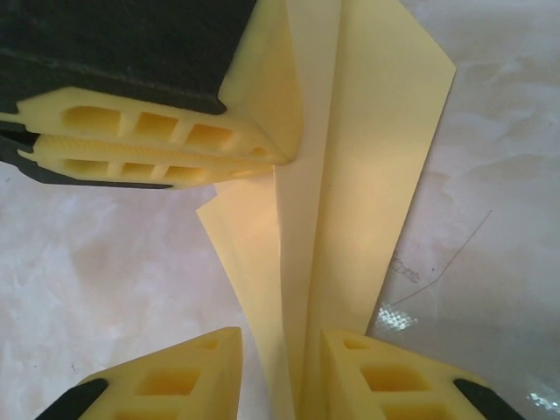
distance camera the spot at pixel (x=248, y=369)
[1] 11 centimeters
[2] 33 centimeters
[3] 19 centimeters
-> 1
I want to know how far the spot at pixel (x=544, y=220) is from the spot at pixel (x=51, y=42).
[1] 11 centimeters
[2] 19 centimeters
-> 1
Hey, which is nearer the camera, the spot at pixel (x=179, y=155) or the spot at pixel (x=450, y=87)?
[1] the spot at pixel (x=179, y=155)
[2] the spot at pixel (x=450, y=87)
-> 1
